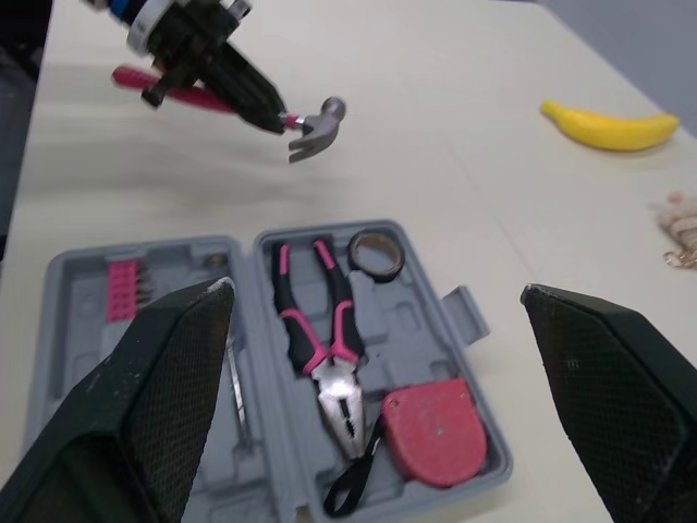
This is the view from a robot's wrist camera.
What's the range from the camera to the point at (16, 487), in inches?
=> Around 2 inches
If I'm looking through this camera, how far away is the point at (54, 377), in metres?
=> Around 0.23 metres
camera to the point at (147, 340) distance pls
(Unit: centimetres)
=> Around 7 centimetres
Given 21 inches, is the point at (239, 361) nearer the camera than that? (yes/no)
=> Yes
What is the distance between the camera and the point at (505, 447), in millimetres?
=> Around 244 millimetres
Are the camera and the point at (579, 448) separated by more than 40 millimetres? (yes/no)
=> Yes
